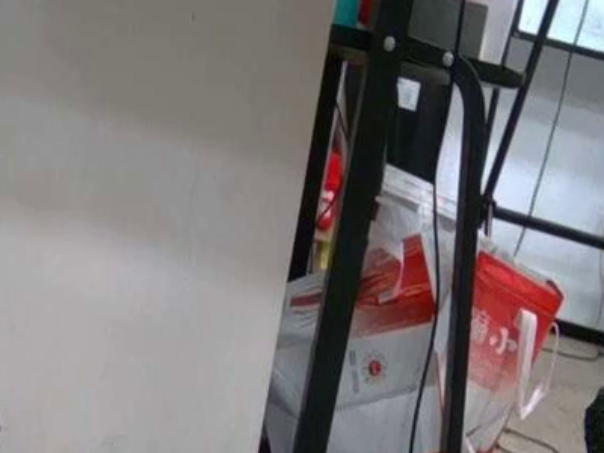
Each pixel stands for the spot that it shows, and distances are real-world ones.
distance point [11, 109] to point [337, 104] ... 470 mm
depth reading for point [139, 5] ... 754 mm
range to point [563, 390] ... 2238 mm
sensor-to-point [567, 263] distance ... 2935 mm
more remote of point [582, 159] and point [299, 52] ... point [582, 159]
point [337, 104] depth ... 1068 mm
